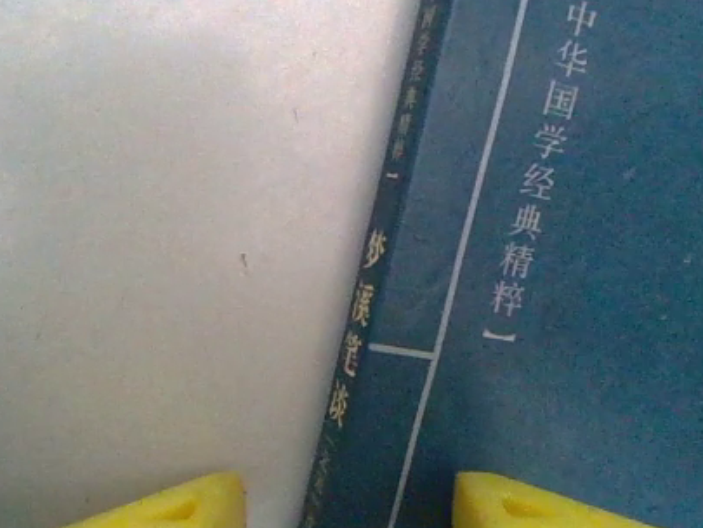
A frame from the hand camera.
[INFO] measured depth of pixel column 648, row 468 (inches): 4.0
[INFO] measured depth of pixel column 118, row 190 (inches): 3.2
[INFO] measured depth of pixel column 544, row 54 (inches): 3.4
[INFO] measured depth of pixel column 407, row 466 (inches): 3.6
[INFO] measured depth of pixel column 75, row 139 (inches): 3.1
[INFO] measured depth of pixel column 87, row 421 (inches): 3.4
